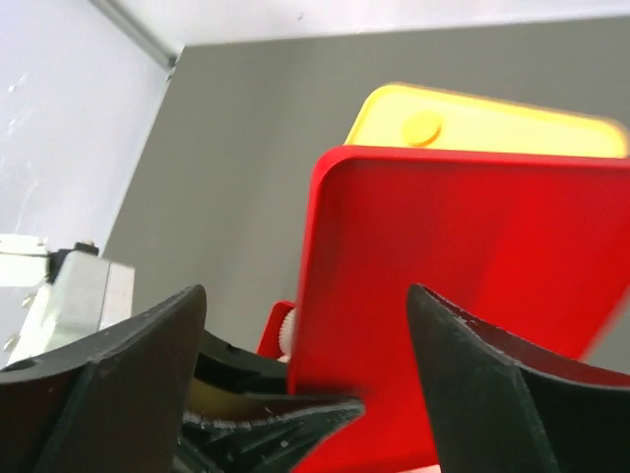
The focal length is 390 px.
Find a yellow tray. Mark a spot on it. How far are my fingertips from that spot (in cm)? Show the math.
Where the fingertips would meet: pixel (305, 292), depth: about 14.9 cm
Yellow tray: pixel (401, 115), depth: about 52.0 cm
Ahead = object depth - fingertip depth = 52.0 - 14.9 = 37.1 cm
Right of the fingertips: about 12.0 cm
Down from the fingertips: about -18.8 cm
Straight-line distance = sqrt(ahead^2 + right^2 + down^2) = sqrt(37.1^2 + 12.0^2 + (-18.8)^2) = 43.3 cm
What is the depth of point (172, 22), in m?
0.71
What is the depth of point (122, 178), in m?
0.76
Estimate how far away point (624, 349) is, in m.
0.36
